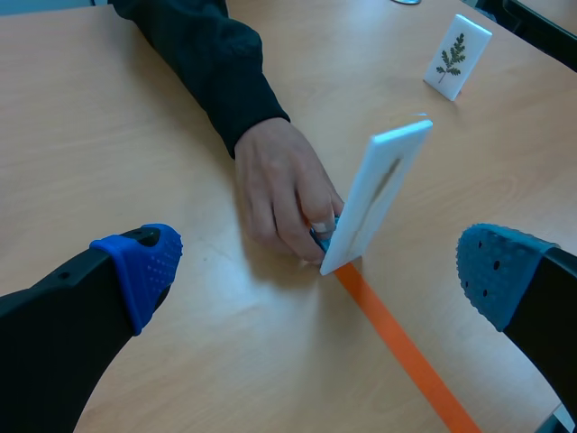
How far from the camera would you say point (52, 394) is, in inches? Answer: 2.7 in
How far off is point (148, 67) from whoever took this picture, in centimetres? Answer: 40.5 cm
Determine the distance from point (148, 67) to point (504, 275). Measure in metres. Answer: 0.431 m
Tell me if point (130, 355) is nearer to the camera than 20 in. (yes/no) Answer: yes
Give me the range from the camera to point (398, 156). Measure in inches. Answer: 8.2 in
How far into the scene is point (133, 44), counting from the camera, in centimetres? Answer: 42.5 cm
